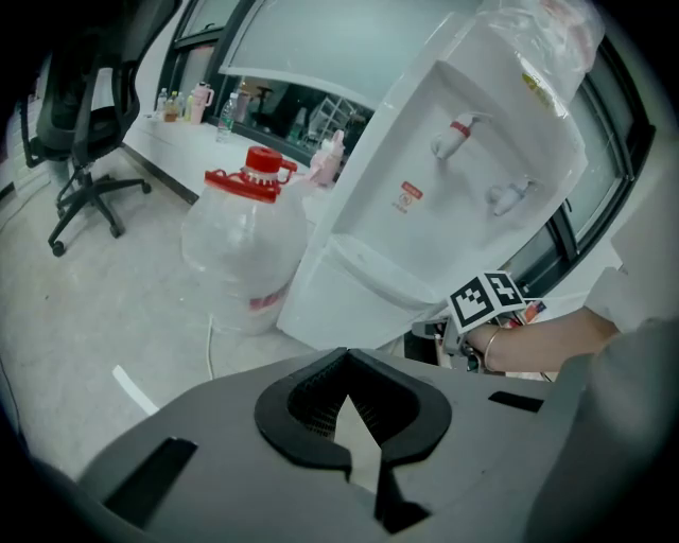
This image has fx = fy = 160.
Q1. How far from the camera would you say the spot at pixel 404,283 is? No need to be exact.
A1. It's about 0.27 m away.

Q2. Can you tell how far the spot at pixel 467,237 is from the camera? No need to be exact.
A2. Approximately 0.21 m.

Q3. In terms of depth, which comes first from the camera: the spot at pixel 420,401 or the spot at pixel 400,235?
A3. Looks like the spot at pixel 420,401.

